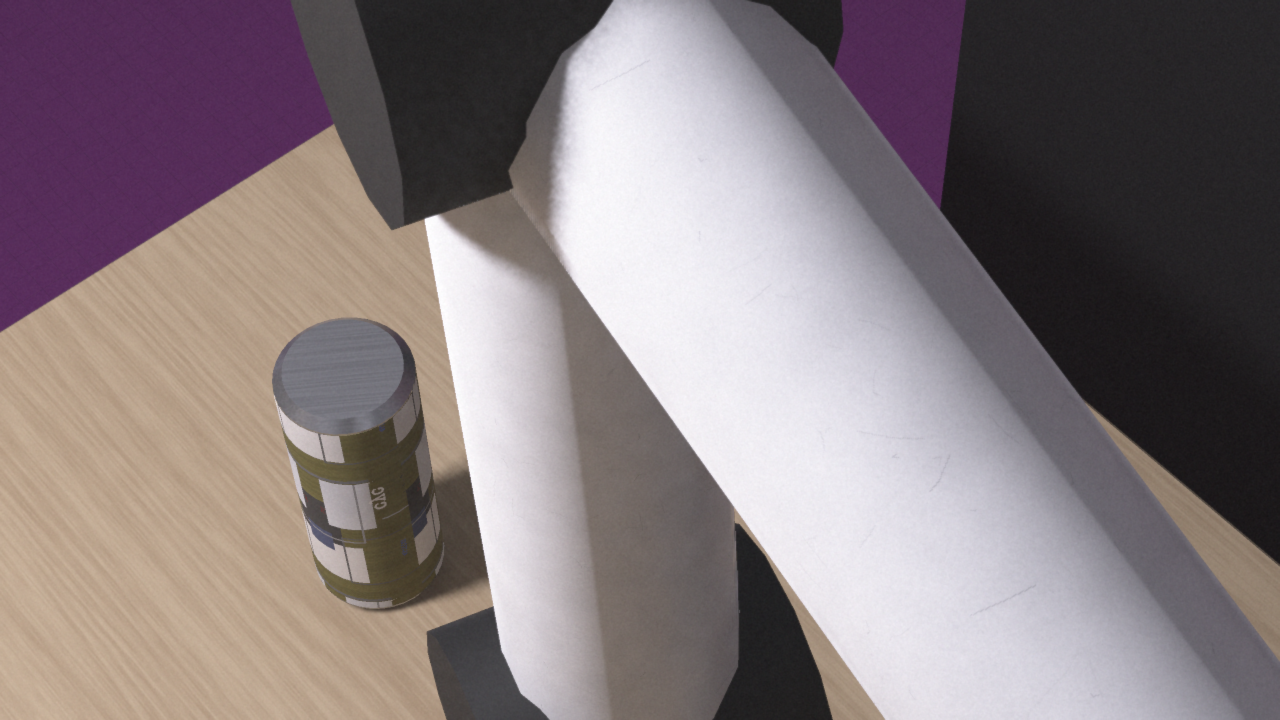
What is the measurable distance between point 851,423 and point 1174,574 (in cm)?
7.1

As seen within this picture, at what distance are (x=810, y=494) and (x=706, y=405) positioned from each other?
0.098ft

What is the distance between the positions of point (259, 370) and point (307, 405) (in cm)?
18.1

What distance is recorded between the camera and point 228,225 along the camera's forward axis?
112.5 centimetres

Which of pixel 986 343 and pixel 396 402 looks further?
pixel 396 402

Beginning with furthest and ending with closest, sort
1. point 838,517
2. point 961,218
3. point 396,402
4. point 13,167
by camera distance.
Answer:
point 13,167
point 961,218
point 396,402
point 838,517

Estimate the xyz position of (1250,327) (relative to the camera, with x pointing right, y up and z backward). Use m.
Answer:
(0.365, 0.019, -1.485)

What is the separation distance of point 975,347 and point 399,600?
537mm

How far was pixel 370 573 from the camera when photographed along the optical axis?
98.0cm

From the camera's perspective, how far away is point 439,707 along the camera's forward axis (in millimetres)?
980

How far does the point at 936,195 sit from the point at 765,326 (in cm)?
160.9

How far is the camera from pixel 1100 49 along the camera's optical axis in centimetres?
144.8

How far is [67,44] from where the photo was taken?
86.92 inches

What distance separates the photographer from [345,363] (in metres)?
0.914

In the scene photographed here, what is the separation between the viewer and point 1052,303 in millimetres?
1647

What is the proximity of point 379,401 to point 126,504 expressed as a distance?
0.187 m

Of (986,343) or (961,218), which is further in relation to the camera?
(961,218)

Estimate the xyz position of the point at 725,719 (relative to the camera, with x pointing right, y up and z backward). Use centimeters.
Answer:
(2.6, -10.8, -74.4)

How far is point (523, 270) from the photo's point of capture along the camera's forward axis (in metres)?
0.580

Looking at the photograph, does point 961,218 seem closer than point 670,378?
No

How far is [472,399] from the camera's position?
635mm

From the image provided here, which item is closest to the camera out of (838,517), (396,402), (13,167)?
(838,517)

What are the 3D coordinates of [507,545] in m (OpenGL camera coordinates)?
(-0.036, -0.051, -0.677)
